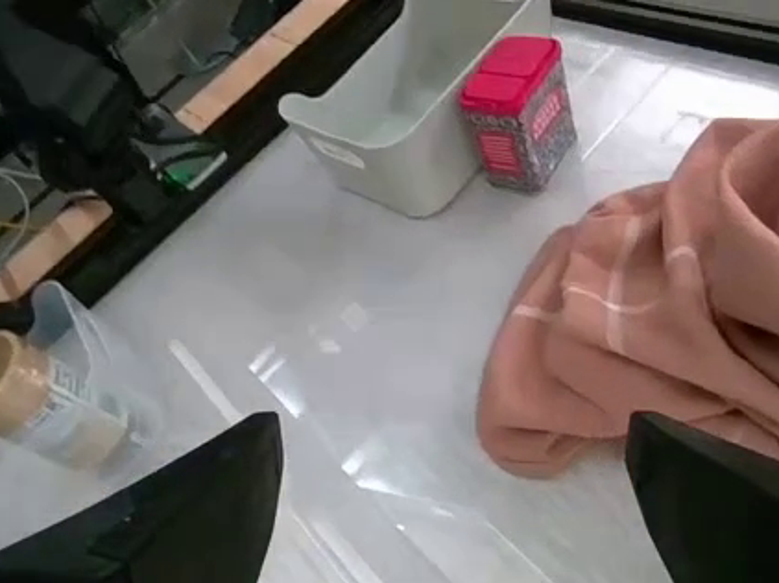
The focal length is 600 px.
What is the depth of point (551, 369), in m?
0.31
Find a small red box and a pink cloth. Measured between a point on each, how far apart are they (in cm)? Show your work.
Small red box: at (514, 100), depth ≈ 36.7 cm
Pink cloth: at (752, 303), depth ≈ 23.3 cm
Offset in the image plane ≈ 14.8 cm
Depth offset = 36.7 - 23.3 = 13.4 cm
Distance = √(offset in the image plane² + depth offset²) = √(14.8² + 13.4²) = 20.0 cm
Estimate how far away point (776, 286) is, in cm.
21.2
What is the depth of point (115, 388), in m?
0.40
